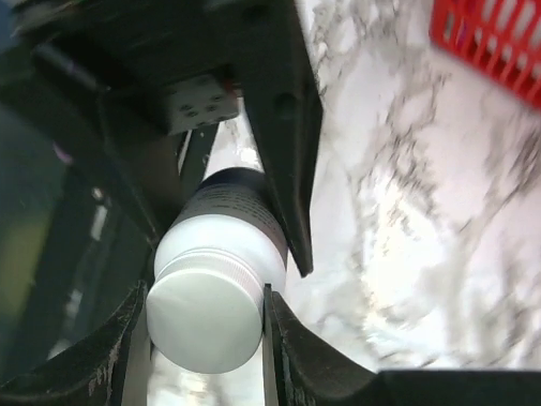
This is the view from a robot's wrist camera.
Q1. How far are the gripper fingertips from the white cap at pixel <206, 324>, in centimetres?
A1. 1.7 cm

